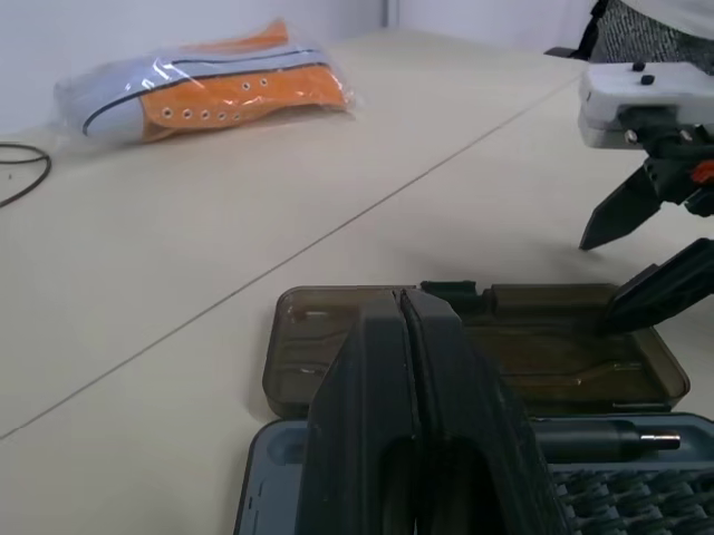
<question>Distance of the point at (224, 302) from the lens, in cm? Roughly is fine.</question>
<answer>26 cm.</answer>
<question>Tell me the distance between the point at (83, 77) and the point at (436, 376). Measure in cm. Roughly is fine.</question>
<answer>46 cm.</answer>
<question>Please determine whether the point at (508, 270) is closer to the camera than the point at (17, 157). Return a boolean.</question>
<answer>True</answer>
<question>Could you work out the distance between the point at (367, 200) and the point at (224, 302), in cm? Roughly is fine.</question>
<answer>14 cm.</answer>
